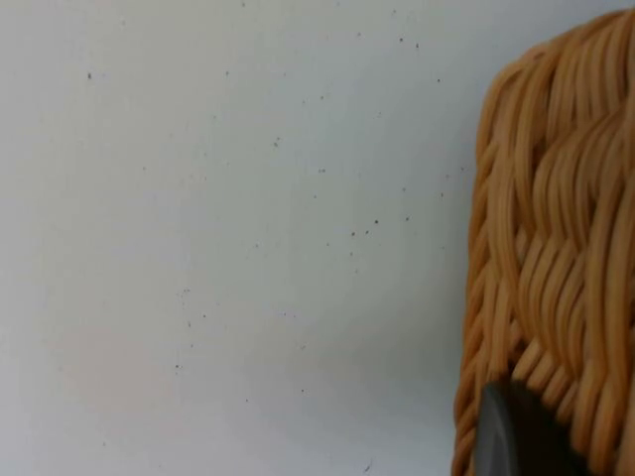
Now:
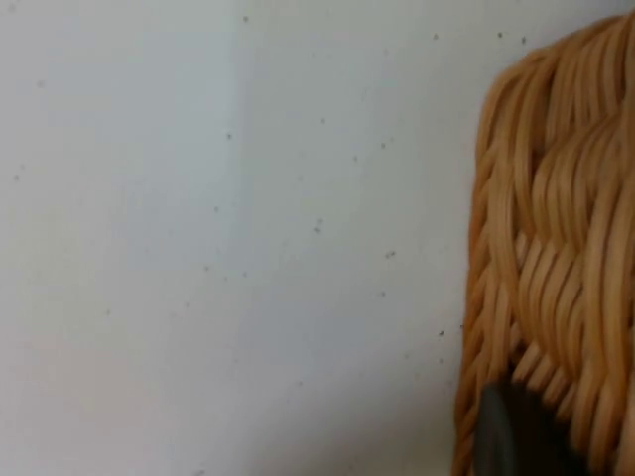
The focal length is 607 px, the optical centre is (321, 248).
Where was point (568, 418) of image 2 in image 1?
on the gripper
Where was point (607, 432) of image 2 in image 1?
on the gripper
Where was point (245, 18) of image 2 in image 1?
out of view
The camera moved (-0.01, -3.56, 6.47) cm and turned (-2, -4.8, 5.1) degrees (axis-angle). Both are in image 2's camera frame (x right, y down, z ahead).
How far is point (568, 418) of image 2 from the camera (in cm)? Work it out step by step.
In image 1: it moves with the camera, so can't triangulate
Depth by eye ≈ 10.8 cm
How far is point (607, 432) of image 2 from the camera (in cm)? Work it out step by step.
In image 1: it moves with the camera, so can't triangulate
Depth by eye ≈ 9.9 cm
